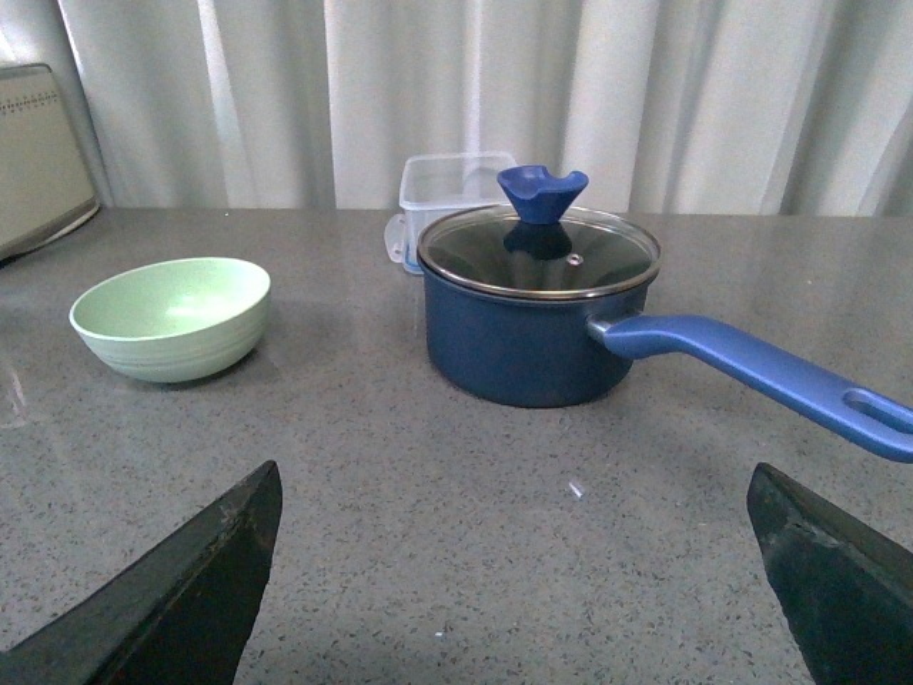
Question: Estimate how much forward motion is left before the fingertips draw level with the long blue handle at <860, 414>.
Answer: 4.4 in

Question: does the tool need to go right to center on the long blue handle at <860, 414>
Write 1 for yes and 0 for no.
Answer: 1

